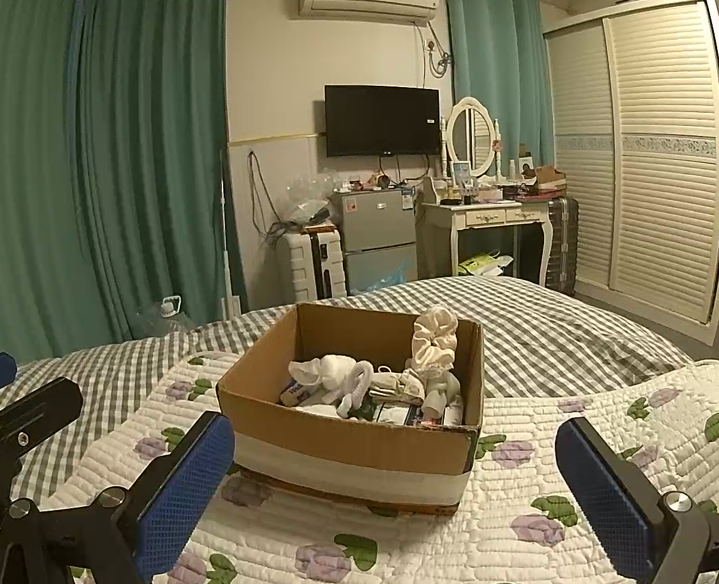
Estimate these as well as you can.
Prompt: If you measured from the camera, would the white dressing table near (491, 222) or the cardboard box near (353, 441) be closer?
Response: the cardboard box

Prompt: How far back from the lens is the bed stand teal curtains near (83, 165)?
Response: around 166 cm

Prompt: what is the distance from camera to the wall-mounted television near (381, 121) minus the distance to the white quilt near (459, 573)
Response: around 189 cm

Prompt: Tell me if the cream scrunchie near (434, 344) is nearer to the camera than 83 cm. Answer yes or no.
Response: yes

